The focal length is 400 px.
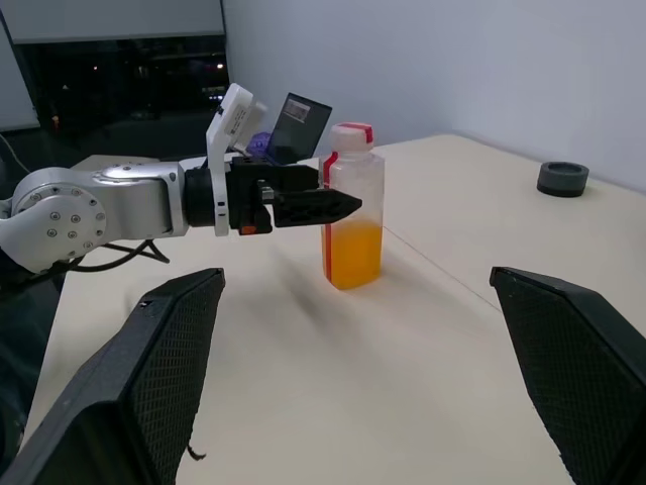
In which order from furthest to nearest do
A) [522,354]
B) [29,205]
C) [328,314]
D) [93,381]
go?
[328,314] → [29,205] → [522,354] → [93,381]

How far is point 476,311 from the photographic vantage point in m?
0.37

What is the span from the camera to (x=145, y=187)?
0.28m

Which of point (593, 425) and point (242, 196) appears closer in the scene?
point (593, 425)

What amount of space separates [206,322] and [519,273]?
7.3 cm

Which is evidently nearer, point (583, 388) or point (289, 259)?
point (583, 388)

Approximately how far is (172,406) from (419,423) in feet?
0.79

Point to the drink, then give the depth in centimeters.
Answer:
(351, 255), 37.9 centimeters

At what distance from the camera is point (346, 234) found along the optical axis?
0.37 metres

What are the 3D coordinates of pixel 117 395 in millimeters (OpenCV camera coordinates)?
(-29, 22, 56)

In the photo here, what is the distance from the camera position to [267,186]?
31.5 cm

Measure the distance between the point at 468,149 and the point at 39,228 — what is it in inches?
29.17

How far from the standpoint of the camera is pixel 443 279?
1.353ft

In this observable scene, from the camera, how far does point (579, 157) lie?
2.040ft

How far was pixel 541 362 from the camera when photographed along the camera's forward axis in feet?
0.26

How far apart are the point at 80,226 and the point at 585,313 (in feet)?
0.95

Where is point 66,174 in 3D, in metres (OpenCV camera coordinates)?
(-0.175, -0.049, 0.271)

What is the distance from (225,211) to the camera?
304 millimetres
